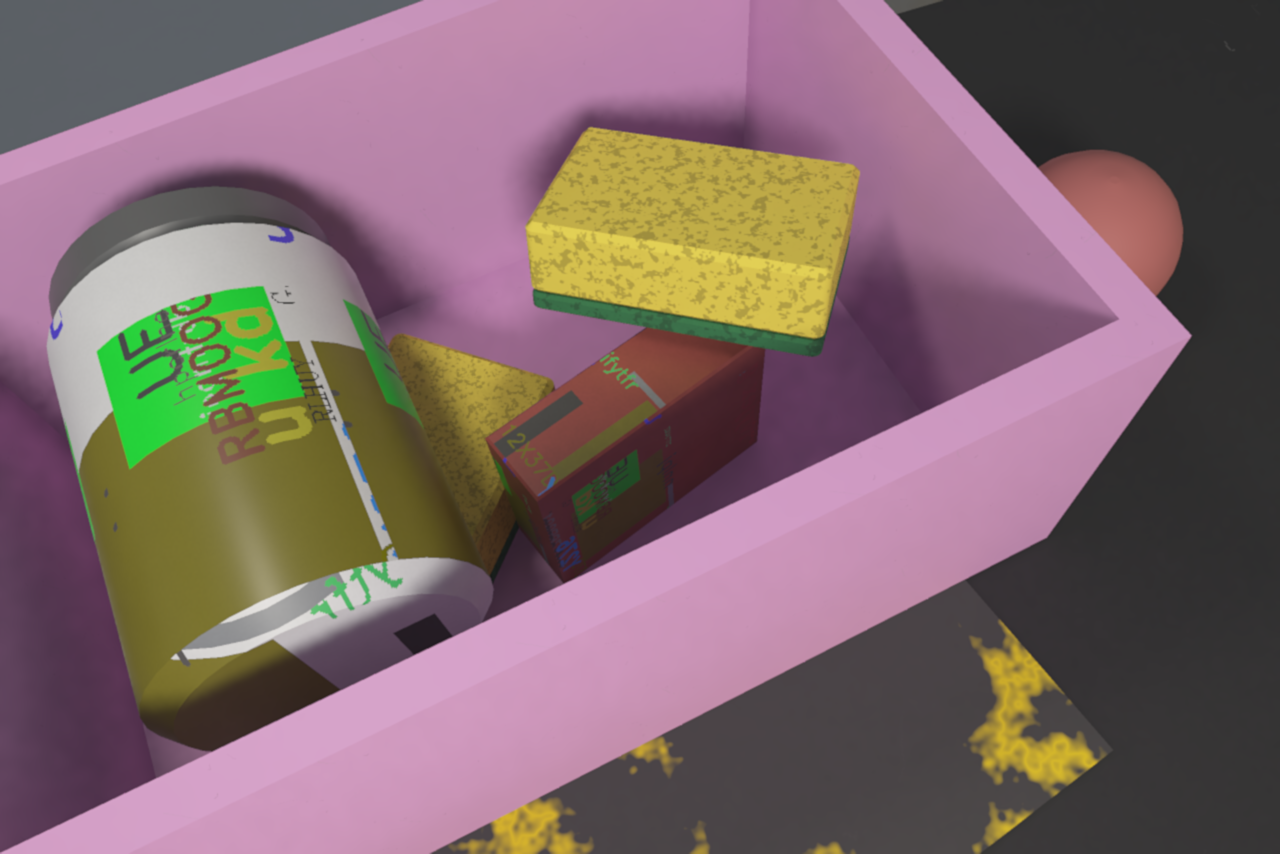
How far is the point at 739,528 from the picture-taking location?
0.229m

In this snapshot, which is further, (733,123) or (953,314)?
(733,123)

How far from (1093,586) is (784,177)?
0.167 m

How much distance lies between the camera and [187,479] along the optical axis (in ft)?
0.794

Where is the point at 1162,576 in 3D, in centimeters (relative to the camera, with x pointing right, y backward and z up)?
(17.0, -34.4, -4.9)

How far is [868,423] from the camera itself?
37.2cm

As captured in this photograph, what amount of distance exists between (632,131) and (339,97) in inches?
4.40

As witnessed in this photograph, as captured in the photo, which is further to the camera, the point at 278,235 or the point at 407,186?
the point at 407,186

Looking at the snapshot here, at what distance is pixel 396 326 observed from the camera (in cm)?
40.4

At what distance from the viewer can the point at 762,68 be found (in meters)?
0.375

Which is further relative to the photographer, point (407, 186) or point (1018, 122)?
point (1018, 122)

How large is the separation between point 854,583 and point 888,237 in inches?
4.66

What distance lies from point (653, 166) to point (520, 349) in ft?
0.351

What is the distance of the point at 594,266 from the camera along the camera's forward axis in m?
0.297

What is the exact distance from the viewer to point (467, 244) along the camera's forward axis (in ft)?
1.296

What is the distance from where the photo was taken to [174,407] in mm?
251

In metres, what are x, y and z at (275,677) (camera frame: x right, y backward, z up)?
(-0.085, -0.247, -0.059)

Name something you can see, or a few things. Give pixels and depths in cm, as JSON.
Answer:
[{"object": "jar", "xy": [249, 464], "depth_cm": 24.3}]
